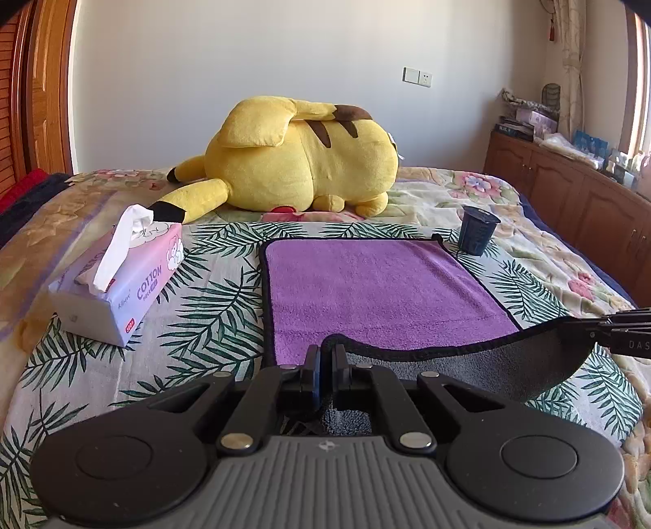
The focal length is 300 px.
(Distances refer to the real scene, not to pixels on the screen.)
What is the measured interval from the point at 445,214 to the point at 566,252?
13.72 inches

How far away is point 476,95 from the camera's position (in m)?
1.38

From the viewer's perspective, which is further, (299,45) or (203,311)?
(299,45)

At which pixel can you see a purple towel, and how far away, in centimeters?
[379, 285], 33.9 centimeters

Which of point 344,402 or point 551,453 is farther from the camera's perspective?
point 344,402

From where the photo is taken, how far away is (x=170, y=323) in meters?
0.25

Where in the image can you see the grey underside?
(488, 370)

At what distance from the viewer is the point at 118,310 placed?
20.4 centimetres

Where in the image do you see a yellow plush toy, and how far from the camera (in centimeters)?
(301, 159), 51.3 centimeters

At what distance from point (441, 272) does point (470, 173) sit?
72.2cm

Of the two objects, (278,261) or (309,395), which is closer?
(309,395)

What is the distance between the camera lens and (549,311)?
0.34 metres

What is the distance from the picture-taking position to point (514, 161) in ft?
4.55

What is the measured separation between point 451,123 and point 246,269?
1656mm

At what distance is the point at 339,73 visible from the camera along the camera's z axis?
1248mm

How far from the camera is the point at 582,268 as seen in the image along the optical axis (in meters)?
0.54

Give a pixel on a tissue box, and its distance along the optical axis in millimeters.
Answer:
(122, 281), 213 millimeters

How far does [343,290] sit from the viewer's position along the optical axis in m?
0.32

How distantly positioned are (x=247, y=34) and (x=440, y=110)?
1.11m

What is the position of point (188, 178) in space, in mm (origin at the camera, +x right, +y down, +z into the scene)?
(-316, -234, 606)

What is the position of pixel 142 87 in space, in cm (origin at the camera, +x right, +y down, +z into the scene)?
(-92.9, -97.4, 106.5)
